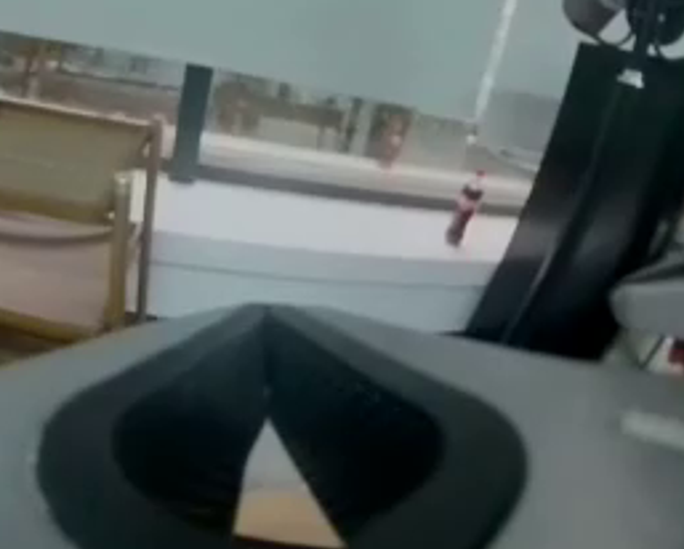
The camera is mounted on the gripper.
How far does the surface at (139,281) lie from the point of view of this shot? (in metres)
0.751 metres or so.
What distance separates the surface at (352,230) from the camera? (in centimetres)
Roughly 111.8 centimetres.
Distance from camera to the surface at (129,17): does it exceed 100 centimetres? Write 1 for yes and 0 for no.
0
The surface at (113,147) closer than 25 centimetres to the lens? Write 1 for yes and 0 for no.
0
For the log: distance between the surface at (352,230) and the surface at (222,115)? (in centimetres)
My estimate is 48.1 centimetres.
